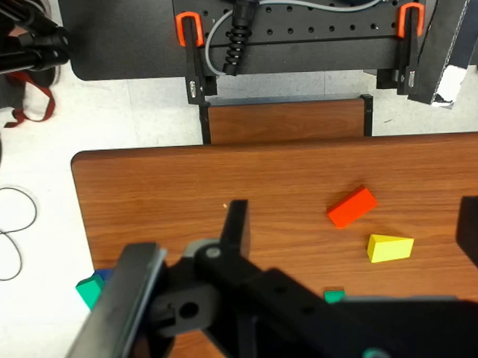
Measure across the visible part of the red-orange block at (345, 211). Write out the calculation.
Actual span ≈ 6.2 cm
Endpoints: (332, 221), (371, 194)
Span in the image = √((371 − 332)² + (221 − 194)²) = 47 px
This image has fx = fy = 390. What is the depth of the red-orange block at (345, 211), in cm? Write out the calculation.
Distance from the camera = focal length × actual span ÷ span in the image = 390 × 6.2 ÷ 47 = 51.4 cm
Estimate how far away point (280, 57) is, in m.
0.490
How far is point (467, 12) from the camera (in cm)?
45.7
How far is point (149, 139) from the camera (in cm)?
129.7
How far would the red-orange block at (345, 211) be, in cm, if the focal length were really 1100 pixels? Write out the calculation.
Distance from the camera = focal length × actual span ÷ span in the image = 1100 × 6.2 ÷ 47 = 145.1 cm
